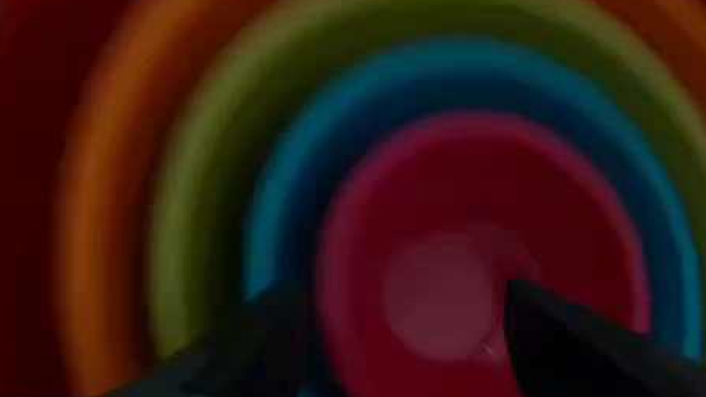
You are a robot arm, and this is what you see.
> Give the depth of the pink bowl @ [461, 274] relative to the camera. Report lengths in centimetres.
19.2 cm
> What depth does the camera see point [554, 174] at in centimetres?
18.4 cm
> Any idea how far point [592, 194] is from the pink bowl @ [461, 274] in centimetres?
5.6 cm
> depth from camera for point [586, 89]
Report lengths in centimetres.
18.1 cm
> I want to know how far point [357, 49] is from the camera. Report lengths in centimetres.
17.0 cm
